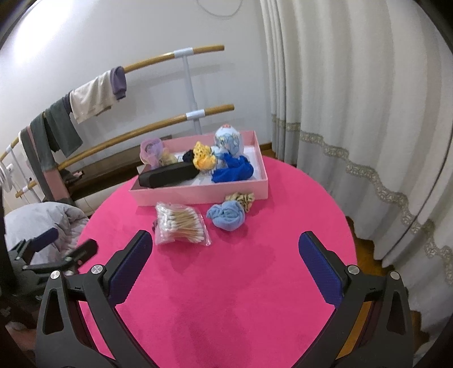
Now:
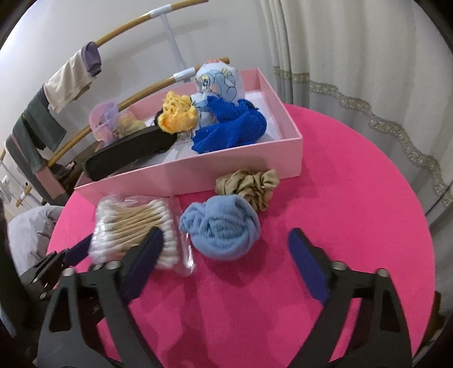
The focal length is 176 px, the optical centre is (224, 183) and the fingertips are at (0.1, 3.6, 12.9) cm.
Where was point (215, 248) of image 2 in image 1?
[225, 221]
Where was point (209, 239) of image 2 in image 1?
[223, 217]
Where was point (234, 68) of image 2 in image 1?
[239, 132]
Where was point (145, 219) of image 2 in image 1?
[187, 216]
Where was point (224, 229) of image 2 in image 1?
[230, 213]
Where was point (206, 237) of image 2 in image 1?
[222, 217]
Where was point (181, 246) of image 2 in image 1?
[205, 231]
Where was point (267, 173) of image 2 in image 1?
[250, 194]
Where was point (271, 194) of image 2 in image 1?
[251, 204]
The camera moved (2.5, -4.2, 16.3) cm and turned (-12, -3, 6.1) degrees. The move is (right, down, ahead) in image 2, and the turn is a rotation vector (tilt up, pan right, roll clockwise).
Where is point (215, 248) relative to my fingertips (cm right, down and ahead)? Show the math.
Match in image 1: (225, 221)
Lens distortion: small
Corrected for the turn = (225, 221) rotated by (12, 3, -6.1) degrees = (236, 183)
Parallax in y = 183 - 248 = -65 px
Pixels from centre = 183 - 183 = 0 px
Depth = (focal length * move down - pixels from centre * move ahead) / parallax = (176 * (-4.2) - 0 * 16.3) / (-65) = (-739.2 - 0) / (-65) = -739.2 / (-65) = 11.4 cm
Right of the camera: about -0.6 cm
Down from the camera: about 4.4 cm
Offset = (right, down, depth) - fingertips = (-0.6, 4.4, 11.4) - (0.1, 3.6, 12.9) = (-0.7, 0.8, -1.5) cm
Between the fingers? yes
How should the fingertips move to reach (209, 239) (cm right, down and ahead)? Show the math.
Match in image 1: (223, 217)
Lens distortion: small
Corrected for the turn = (223, 217) rotated by (12, 3, -6.1) degrees = (234, 179)
Parallax in y = 179 - 239 = -60 px
Pixels from centre = 179 - 183 = -4 px
Depth = (focal length * move down - pixels from centre * move ahead) / parallax = (176 * (-4.2) - (-4) * 16.3) / (-60) = (-739.2 - (-65.2)) / (-60) = -674 / (-60) = 11.2 cm
Right of the camera = (x - centre x) * depth / focal length = (209 - 224) * 11.2 / 176 = -1.0 cm
Down from the camera = (y - centre y) * depth / focal length = (239 - 183) * 11.2 / 176 = 3.6 cm
Offset = (right, down, depth) - fingertips = (-1.0, 3.6, 11.2) - (0.1, 3.6, 12.9) = (-1.1, 0.0, -1.7) cm
Between the fingers? yes
